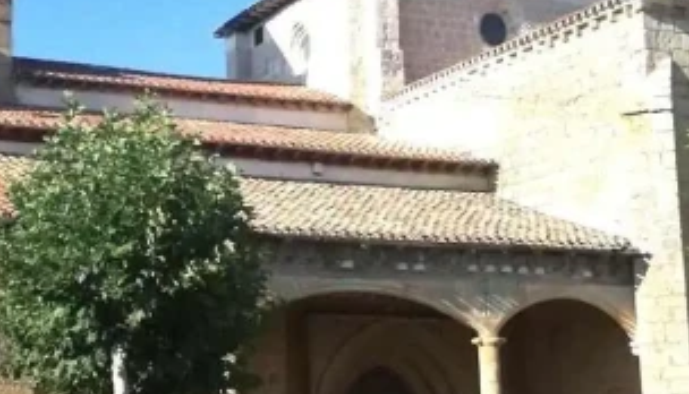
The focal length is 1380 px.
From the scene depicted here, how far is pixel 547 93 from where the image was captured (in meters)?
22.9

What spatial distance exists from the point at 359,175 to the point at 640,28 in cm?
498

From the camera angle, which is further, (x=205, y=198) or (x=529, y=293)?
(x=529, y=293)

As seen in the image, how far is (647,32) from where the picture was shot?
21.3m

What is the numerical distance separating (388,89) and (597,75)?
5621 mm

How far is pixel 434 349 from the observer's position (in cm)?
2258

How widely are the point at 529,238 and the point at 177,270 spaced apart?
8.13m

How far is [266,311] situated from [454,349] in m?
7.50

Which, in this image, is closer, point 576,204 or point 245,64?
point 576,204

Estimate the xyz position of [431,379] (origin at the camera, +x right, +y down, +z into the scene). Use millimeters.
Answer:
(1395, 2955, 22704)

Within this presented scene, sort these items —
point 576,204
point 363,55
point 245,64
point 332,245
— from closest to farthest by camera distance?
point 332,245, point 576,204, point 363,55, point 245,64

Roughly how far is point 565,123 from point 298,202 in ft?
16.4

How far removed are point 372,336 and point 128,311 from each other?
30.0 ft

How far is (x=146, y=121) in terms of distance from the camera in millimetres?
14113

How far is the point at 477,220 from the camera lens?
21.0 m

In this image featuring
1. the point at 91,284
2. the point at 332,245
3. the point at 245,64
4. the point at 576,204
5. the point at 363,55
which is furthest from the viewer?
the point at 245,64

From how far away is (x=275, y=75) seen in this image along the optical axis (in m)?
30.3

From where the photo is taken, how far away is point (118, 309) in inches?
524

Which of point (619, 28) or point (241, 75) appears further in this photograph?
point (241, 75)

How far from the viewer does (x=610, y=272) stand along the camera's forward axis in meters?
20.8

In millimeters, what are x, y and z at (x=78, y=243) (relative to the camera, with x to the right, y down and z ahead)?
(-2551, 448, 13087)

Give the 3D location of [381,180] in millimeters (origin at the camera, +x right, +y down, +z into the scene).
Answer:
(607, -283, 23137)

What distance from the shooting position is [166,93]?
24.5 metres
